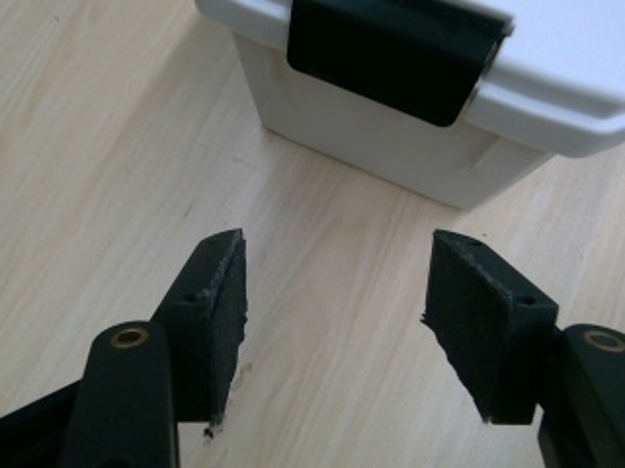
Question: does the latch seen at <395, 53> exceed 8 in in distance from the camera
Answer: No.

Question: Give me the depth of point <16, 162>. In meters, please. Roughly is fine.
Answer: 0.29 m.

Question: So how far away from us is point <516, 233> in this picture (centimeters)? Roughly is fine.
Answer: 27 cm.

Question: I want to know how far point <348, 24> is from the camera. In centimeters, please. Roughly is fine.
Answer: 14 cm.

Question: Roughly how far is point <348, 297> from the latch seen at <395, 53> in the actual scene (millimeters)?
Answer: 153 mm.

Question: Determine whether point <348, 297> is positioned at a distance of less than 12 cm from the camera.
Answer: No.

